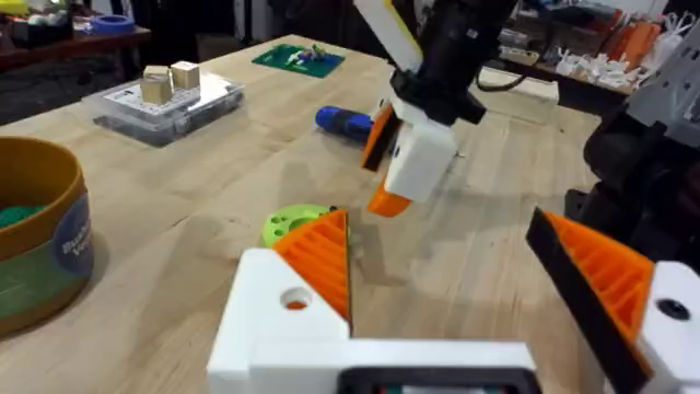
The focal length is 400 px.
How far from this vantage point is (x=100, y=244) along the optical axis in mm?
375

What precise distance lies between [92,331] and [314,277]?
0.27 m

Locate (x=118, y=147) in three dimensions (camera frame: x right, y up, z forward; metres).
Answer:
(-0.295, 0.070, 0.515)

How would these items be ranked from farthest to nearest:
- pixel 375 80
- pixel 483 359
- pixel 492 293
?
1. pixel 375 80
2. pixel 492 293
3. pixel 483 359

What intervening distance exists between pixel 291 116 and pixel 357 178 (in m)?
0.20

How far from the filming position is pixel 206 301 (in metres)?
0.34

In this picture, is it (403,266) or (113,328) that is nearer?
(113,328)

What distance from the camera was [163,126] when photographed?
52.5cm

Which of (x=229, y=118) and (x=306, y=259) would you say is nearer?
(x=306, y=259)

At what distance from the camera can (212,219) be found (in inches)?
16.76

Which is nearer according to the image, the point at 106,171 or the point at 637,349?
the point at 637,349

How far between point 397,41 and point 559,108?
29.93 inches

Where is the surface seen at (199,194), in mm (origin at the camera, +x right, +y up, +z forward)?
(-169, 8, 458)

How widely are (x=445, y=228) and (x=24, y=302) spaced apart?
394mm

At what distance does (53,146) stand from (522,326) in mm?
430

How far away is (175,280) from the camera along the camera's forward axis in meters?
0.35

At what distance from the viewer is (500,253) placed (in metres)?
0.45

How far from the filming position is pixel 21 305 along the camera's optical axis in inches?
10.99

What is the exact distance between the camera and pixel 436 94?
0.28 metres

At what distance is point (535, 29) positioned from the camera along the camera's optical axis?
1.96m

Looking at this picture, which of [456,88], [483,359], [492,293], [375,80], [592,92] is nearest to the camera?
[483,359]

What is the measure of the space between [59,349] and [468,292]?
343mm

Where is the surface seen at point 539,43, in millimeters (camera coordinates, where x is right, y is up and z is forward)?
(921, 753, 1900)
